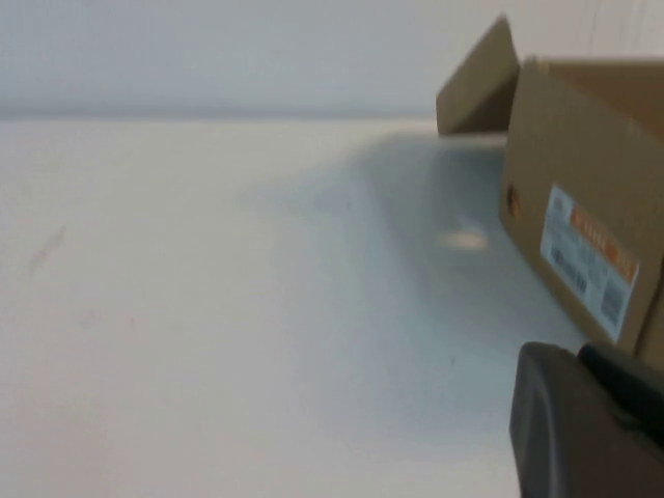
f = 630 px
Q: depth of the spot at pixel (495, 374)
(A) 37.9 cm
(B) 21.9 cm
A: A
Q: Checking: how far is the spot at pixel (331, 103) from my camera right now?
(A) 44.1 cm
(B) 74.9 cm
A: B
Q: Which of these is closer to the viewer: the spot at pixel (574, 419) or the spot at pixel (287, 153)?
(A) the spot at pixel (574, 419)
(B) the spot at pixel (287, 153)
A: A
